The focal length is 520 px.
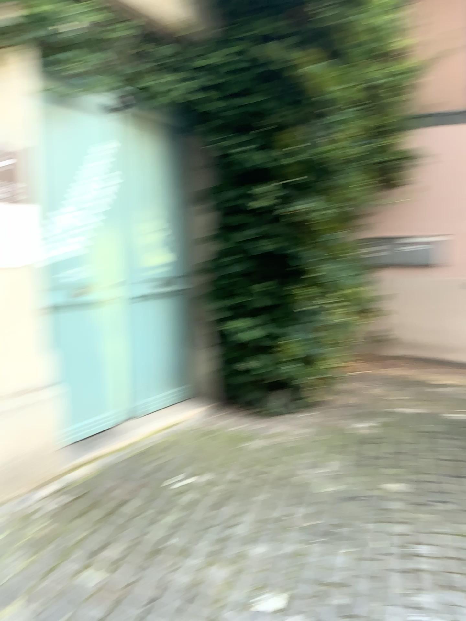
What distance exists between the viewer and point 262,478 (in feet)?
9.07

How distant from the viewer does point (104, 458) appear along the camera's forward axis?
3041 mm

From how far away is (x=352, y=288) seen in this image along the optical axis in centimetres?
357

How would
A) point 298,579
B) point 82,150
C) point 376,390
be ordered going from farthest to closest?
1. point 376,390
2. point 82,150
3. point 298,579

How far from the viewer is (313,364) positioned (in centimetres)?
383

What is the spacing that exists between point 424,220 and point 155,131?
6.24 ft

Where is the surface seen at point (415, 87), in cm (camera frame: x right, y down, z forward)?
(133, -158, 376)

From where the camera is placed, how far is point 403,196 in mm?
3604

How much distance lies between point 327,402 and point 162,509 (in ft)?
6.52

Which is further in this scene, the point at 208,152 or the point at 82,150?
the point at 208,152

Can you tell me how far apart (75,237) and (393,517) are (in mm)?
2406

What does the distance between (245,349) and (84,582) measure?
88.9 inches

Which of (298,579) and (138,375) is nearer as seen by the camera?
(298,579)

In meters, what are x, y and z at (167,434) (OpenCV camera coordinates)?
(-0.42, 0.84, 3.32)

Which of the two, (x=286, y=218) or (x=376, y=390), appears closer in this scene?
(x=286, y=218)

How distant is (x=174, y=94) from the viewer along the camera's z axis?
3219 mm

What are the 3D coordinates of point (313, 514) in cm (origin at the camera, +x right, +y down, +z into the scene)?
(38, 98, 240)

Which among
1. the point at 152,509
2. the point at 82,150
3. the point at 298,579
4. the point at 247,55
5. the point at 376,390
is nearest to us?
the point at 298,579

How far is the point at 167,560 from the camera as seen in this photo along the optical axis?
2008 millimetres

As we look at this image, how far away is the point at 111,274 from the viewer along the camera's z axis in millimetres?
3344

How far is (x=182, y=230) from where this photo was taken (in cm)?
351

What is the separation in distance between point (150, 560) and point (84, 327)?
1.66 metres

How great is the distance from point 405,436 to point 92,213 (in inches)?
99.4
